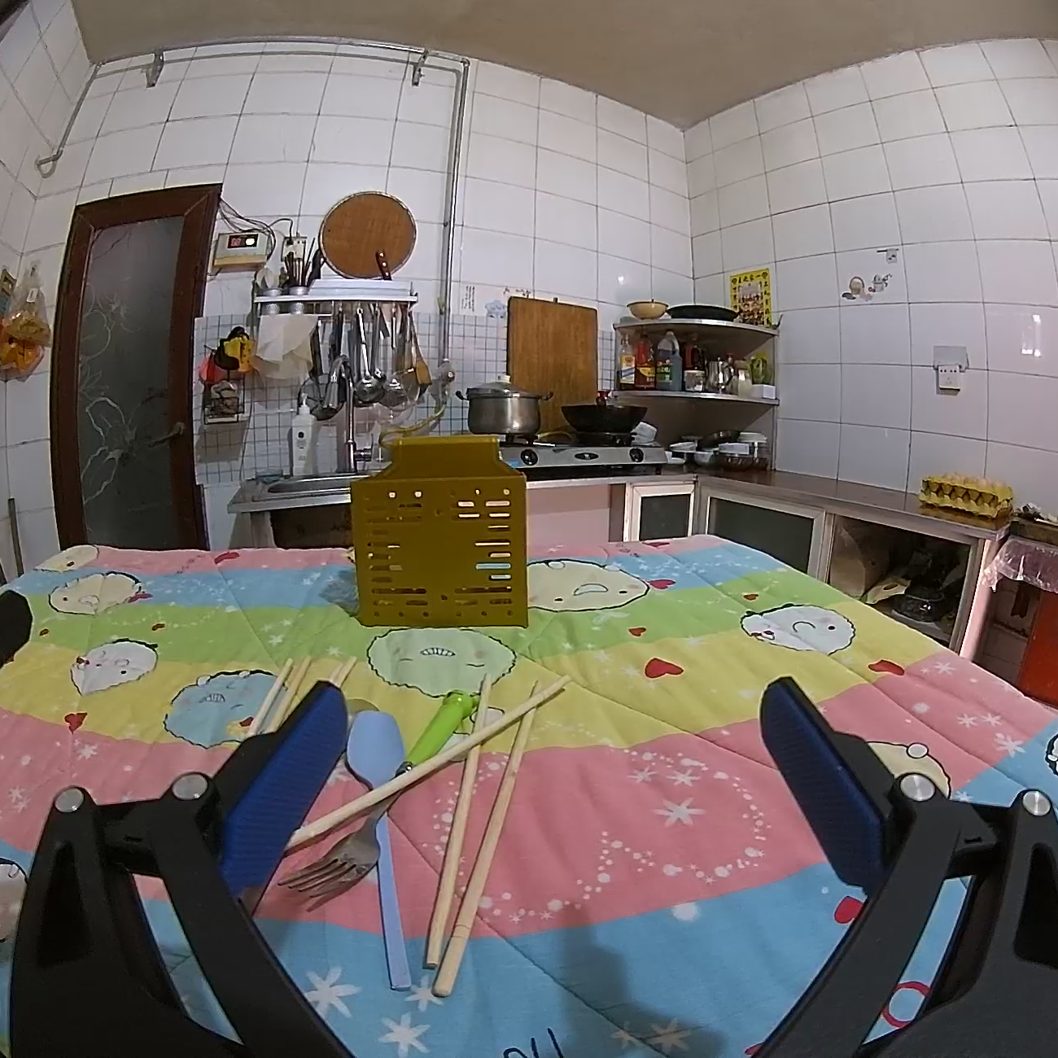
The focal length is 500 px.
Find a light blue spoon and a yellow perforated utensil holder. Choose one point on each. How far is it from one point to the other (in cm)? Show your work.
Light blue spoon: pixel (383, 823), depth ≈ 19.5 cm
Yellow perforated utensil holder: pixel (442, 538), depth ≈ 41.6 cm
Difference across the image ≈ 13.1 cm
Depth difference = 41.6 − 19.5 = 22.1 cm
Straight-line distance = √(difference across the image² + depth difference²) = √(13.1² + 22.1²) = 25.7 cm
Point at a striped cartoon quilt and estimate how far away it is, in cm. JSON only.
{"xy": [713, 733], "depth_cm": 26.3}
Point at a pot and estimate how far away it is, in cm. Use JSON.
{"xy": [505, 412], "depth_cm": 156.0}
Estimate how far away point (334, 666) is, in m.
0.338
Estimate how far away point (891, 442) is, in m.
1.583
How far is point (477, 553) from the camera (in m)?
0.421
